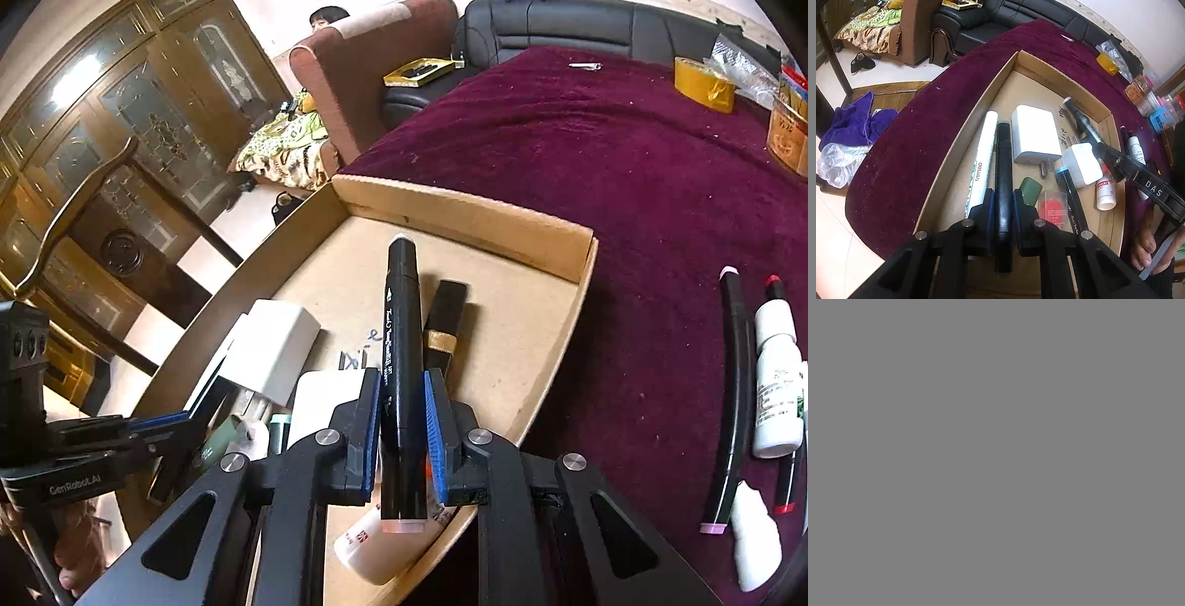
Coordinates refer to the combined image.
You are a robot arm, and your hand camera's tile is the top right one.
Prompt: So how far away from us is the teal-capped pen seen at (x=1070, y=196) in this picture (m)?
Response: 0.145 meters

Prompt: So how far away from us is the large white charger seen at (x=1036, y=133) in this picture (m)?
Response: 0.147 meters

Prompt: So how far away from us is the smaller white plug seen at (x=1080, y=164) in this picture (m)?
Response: 0.152 meters

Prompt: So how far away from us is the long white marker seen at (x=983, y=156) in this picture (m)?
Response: 0.132 meters

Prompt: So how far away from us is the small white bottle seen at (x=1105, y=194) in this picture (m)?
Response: 0.153 meters

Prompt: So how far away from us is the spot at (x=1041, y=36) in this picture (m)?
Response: 0.354 meters

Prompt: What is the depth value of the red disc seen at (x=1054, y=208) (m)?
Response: 0.130 meters

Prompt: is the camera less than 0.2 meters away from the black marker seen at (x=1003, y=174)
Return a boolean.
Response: true

